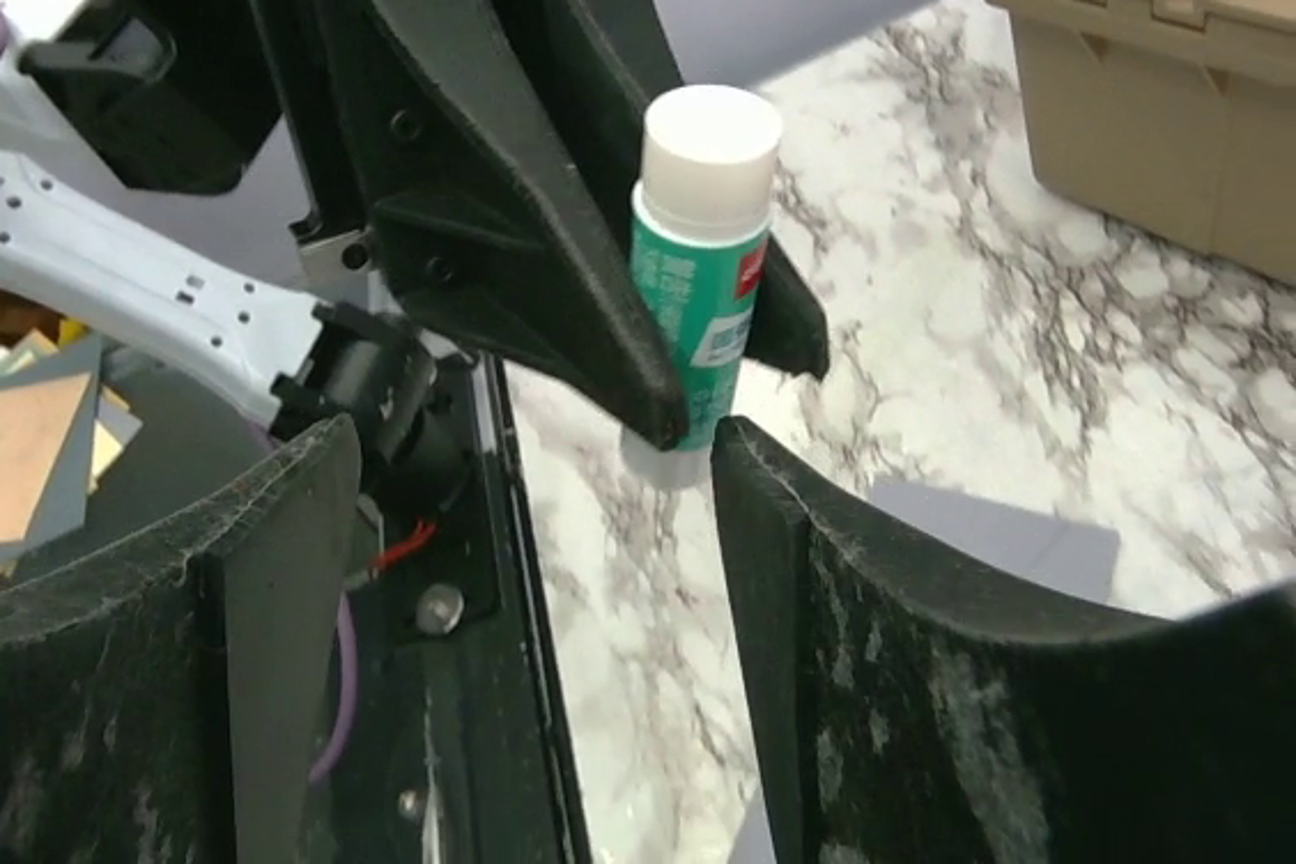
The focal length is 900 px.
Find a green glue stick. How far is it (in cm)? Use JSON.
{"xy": [711, 139], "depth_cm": 11.4}
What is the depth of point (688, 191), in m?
0.12
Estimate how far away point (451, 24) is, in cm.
14.6
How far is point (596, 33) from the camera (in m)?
0.15
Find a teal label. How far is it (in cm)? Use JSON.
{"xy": [695, 290], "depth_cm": 12.6}
